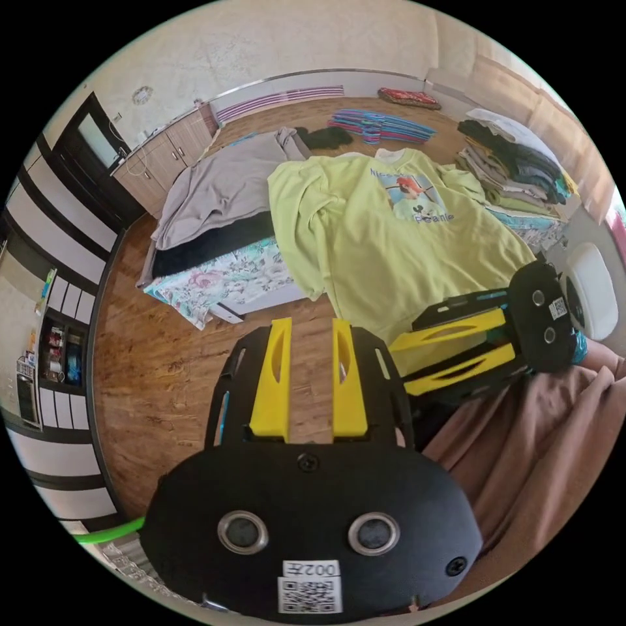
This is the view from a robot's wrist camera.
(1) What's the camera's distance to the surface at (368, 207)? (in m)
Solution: 0.369 metres from the camera.
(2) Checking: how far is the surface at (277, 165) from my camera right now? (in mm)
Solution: Around 476 millimetres.
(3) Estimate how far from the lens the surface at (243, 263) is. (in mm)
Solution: Estimated at 524 millimetres.
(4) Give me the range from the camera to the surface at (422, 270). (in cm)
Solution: Around 27.8 centimetres.
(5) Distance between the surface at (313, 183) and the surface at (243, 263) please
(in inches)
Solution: Approximately 12.0 inches.
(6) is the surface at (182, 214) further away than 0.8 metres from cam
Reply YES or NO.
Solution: NO
